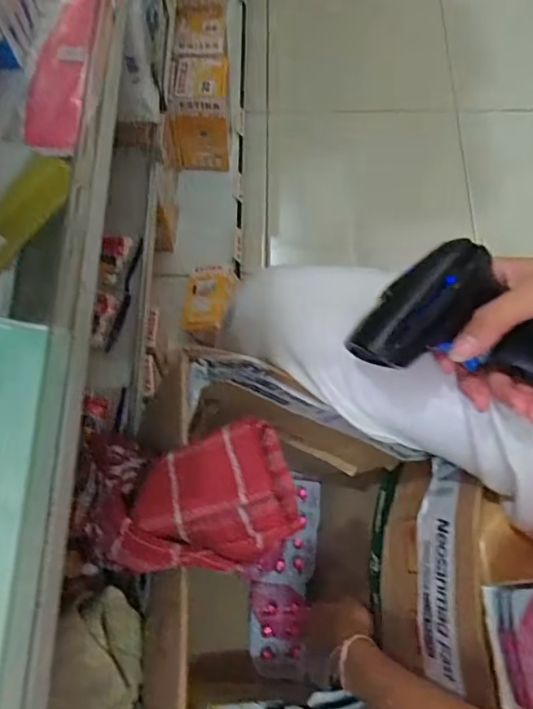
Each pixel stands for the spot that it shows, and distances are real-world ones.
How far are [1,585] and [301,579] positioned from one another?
1.786 feet

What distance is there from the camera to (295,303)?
41.9 cm

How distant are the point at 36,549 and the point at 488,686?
1.147ft

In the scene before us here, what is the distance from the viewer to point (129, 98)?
57.8 centimetres

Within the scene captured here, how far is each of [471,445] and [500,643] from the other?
15.2 centimetres

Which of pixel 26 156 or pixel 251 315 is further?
pixel 251 315

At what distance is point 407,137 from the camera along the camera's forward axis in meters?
1.32

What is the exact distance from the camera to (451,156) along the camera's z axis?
4.443 feet

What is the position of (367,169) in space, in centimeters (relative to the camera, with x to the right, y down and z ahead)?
(23.9, -43.3, 140.1)

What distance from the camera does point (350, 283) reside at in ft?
1.35

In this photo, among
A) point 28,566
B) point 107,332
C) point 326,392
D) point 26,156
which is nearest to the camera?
point 28,566

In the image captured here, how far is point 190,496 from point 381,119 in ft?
3.88

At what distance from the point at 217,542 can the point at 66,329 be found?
15.7cm

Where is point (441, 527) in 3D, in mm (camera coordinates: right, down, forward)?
(150, 155, 477)

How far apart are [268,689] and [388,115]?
1.16m

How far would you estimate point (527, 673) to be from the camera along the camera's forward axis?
1.243ft

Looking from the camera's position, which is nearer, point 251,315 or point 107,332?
point 251,315

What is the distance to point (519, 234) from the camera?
4.139 ft

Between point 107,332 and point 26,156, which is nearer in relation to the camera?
point 26,156

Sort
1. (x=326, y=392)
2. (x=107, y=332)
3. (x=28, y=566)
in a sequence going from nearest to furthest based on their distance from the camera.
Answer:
(x=28, y=566) → (x=326, y=392) → (x=107, y=332)

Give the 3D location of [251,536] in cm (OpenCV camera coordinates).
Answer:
(-1.0, 11.6, 33.5)

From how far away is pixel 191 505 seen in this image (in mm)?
318

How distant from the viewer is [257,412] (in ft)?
1.74
